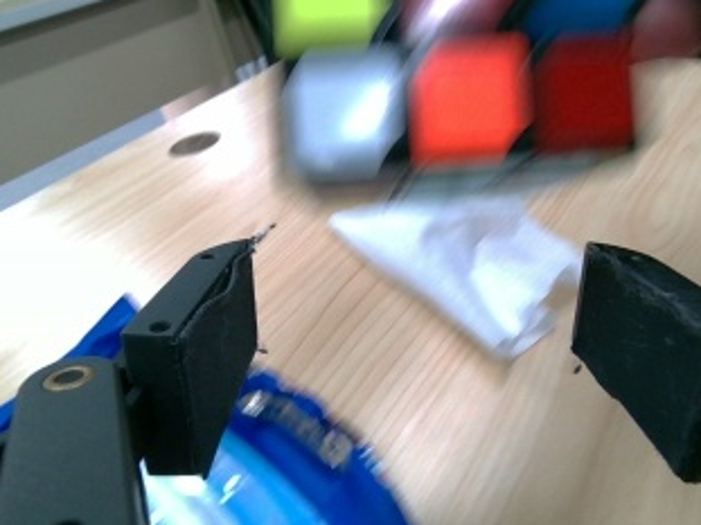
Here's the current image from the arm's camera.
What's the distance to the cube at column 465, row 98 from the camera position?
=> approximately 10.1 cm
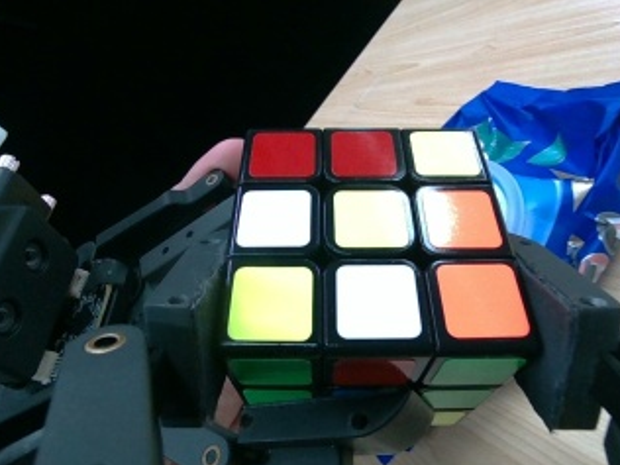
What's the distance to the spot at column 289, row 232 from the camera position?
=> approximately 7.8 cm
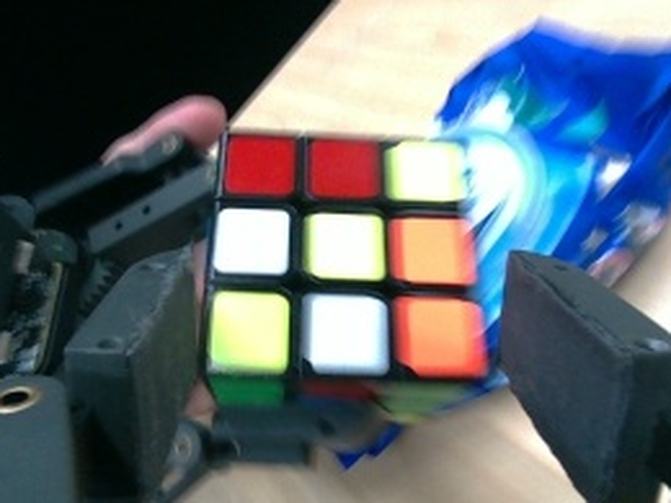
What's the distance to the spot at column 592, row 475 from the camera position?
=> approximately 7.6 cm
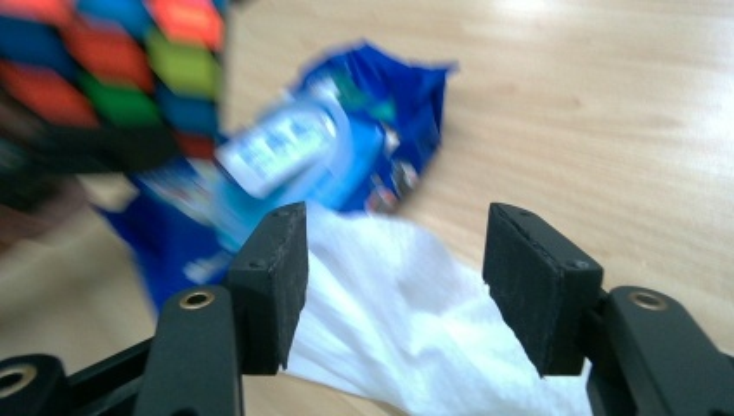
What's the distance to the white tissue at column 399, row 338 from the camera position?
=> approximately 16.2 cm
